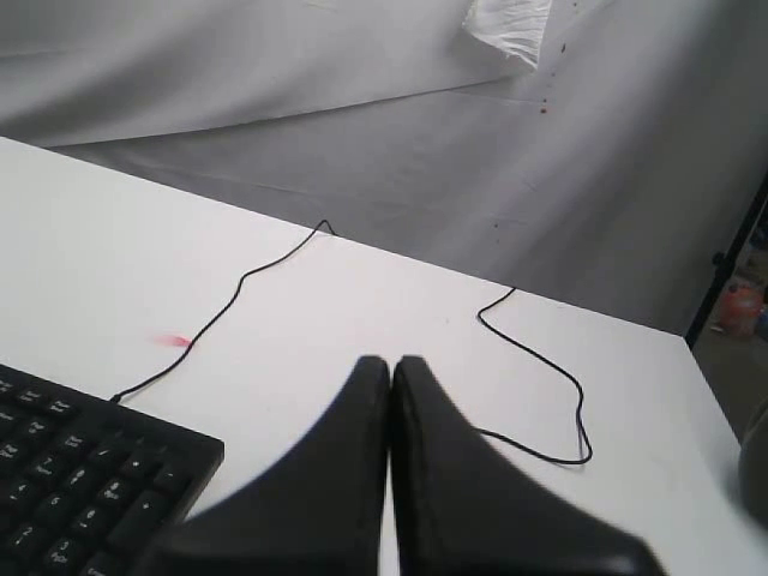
Looking at this frame, how far are the fingertips from the keyboard seen at [85, 481]? Round it. -> Around 25 cm, I'd say.
